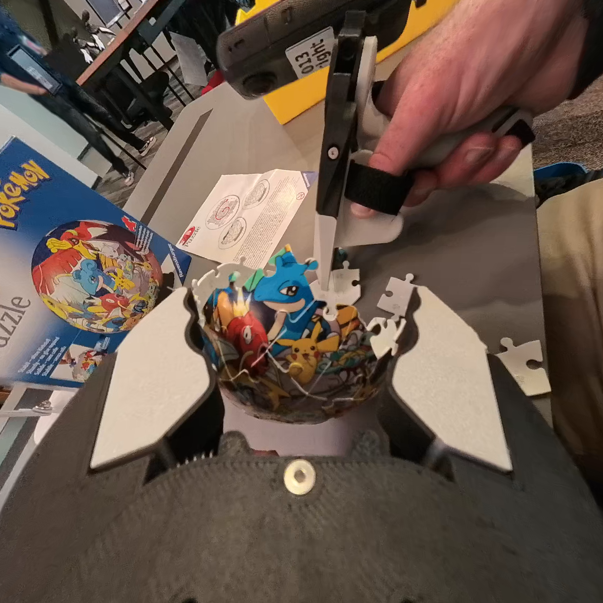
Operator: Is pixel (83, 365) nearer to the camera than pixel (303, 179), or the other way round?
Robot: Pixel (83, 365).
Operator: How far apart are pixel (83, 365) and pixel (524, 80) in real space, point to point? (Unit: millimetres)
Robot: 381 mm.
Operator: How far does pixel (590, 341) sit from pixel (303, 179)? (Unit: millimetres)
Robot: 297 mm.
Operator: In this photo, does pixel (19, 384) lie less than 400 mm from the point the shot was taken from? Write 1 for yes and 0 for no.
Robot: 1
